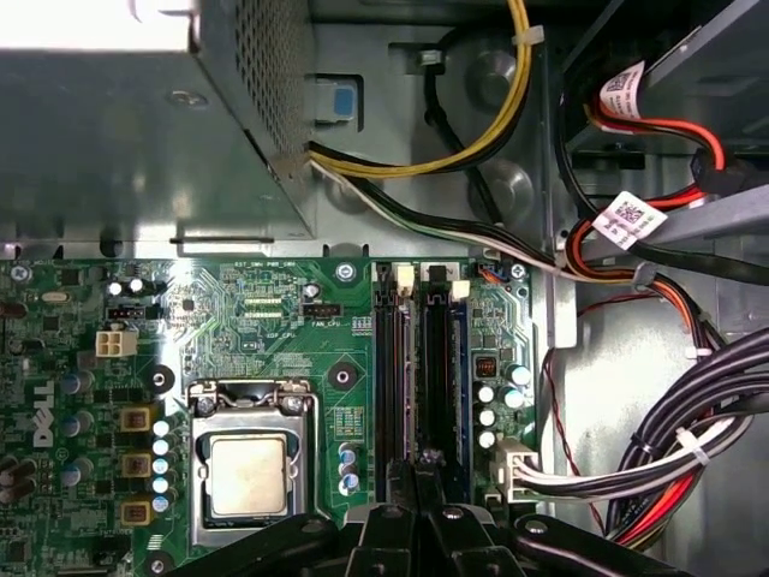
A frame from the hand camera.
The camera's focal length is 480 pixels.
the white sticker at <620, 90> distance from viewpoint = 148mm
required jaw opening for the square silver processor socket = 30mm
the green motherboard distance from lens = 186mm
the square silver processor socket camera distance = 189mm
